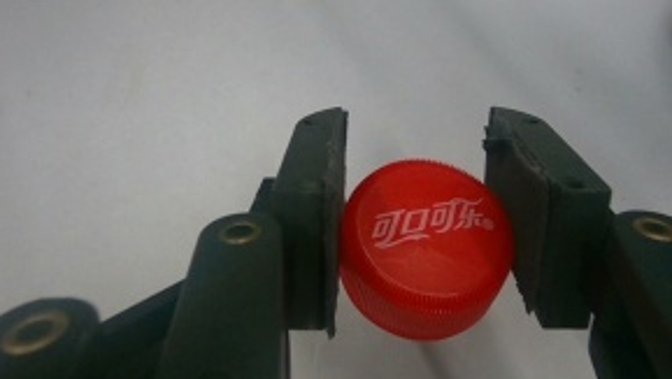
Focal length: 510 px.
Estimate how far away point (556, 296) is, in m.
0.08
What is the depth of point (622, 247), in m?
0.07
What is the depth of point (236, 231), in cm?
7.2
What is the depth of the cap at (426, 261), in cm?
8.3
